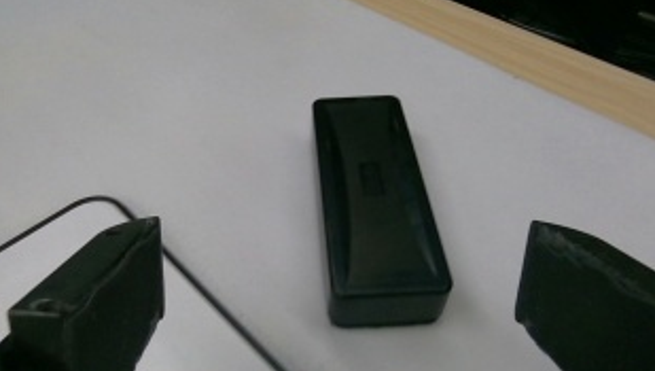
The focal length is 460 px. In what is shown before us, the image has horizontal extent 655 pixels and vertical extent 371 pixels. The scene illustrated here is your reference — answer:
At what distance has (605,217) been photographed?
248 millimetres

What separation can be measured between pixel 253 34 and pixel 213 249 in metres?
0.19

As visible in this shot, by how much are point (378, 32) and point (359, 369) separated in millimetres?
252

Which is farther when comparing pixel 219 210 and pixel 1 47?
pixel 1 47

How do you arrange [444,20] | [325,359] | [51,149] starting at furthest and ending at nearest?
[444,20], [51,149], [325,359]

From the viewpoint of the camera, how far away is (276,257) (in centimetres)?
21.7

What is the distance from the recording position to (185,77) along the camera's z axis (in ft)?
1.02

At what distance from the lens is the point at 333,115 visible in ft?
0.82

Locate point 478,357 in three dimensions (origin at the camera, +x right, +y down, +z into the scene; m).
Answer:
(0.062, 0.071, 0.192)

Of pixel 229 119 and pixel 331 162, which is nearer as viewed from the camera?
pixel 331 162

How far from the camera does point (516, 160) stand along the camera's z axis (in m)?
0.28

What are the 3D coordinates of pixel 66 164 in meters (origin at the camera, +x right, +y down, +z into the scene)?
(-0.151, -0.012, 0.257)

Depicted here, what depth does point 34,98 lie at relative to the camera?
29.7cm

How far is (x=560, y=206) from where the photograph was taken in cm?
25.2

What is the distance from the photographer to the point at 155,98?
0.30 metres

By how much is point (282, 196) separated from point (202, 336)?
84 millimetres

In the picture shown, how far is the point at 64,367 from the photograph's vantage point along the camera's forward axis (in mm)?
60

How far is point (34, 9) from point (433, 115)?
1.101 feet

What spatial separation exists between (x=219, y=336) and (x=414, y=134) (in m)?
0.17

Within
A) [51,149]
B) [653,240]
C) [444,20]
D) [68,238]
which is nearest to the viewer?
[68,238]

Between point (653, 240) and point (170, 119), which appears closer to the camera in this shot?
point (653, 240)

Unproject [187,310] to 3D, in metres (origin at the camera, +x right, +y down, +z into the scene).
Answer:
(-0.061, 0.054, 0.193)
